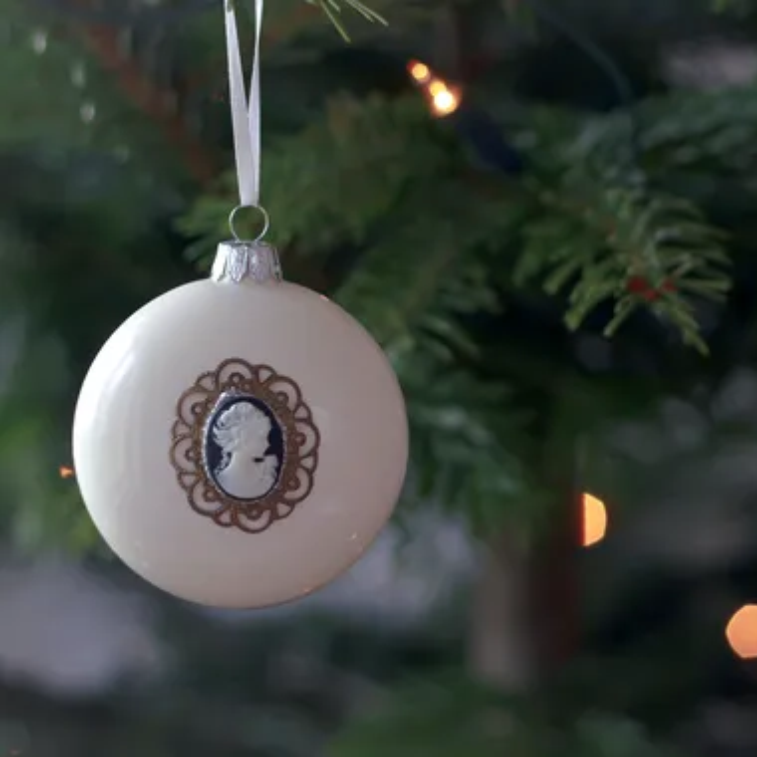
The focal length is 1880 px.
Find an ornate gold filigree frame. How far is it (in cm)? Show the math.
Pixel: (291, 435)
Endpoints: (236, 359), (253, 532)
Size in the image = √((253 − 236)² + (532 − 359)²) = 174 px
True size ≈ 4.1 cm
Depth = focal length × true size / size in the image = 1880 × 4.1 / 174 = 44.3 cm
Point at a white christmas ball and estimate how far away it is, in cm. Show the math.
Pixel: (242, 439)
Endpoints: (222, 606), (261, 248)
Size in the image = √((261 − 222)² + (606 − 248)²) = 360 px
True size ≈ 8.5 cm
Depth = focal length × true size / size in the image = 1880 × 8.5 / 360 = 44.4 cm
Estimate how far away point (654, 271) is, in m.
0.491
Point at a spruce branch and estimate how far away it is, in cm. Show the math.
Pixel: (624, 253)
Endpoints: (524, 228), (728, 281)
Size in the image = √((728 − 524)² + (281 − 228)²) = 211 px
True size ≈ 5.8 cm
Depth = focal length × true size / size in the image = 1880 × 5.8 / 211 = 51.7 cm
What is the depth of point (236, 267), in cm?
45.4
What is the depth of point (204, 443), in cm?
43.9
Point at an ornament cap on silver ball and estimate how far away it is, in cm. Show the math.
Pixel: (248, 255)
Endpoints: (240, 283), (257, 206)
Size in the image = √((257 − 240)² + (283 − 206)²) = 79 px
True size ≈ 1.9 cm
Depth = focal length × true size / size in the image = 1880 × 1.9 / 79 = 45.2 cm
